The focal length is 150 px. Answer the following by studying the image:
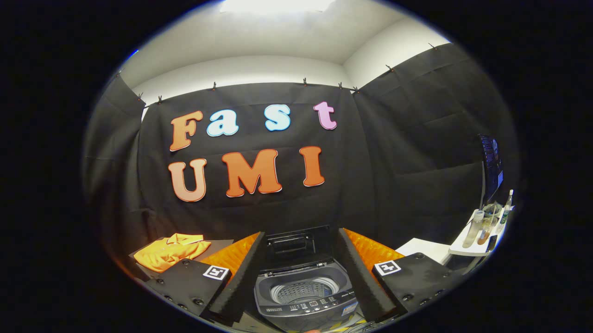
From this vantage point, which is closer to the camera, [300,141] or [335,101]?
[300,141]

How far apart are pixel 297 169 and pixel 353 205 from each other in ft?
1.912

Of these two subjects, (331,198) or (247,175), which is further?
(331,198)

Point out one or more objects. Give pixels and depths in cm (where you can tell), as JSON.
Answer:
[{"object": "dark monitor", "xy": [491, 166]}, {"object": "dark flat-topped stand", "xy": [222, 243], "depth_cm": 48.6}, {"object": "small grey top-loading washing machine", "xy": [303, 301]}, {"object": "crumpled orange-yellow garment", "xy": [169, 252]}, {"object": "white shelf", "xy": [468, 249]}]

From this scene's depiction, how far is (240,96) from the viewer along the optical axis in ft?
3.216

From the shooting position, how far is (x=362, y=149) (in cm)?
123.9

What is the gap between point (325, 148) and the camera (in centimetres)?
113.2

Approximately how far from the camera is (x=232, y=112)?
952 millimetres

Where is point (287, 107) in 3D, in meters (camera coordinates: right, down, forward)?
(-0.105, -0.559, 1.089)

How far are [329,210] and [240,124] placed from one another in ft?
3.203

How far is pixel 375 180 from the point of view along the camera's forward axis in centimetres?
120.0

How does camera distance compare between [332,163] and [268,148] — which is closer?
[268,148]

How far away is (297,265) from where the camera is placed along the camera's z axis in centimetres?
54.6

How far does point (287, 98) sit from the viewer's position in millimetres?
1102

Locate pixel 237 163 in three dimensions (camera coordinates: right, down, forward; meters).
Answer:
(-0.411, -0.048, 0.917)

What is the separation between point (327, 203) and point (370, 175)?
19.51 inches

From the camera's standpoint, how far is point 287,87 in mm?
1122

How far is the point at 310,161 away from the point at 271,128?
1.287 feet
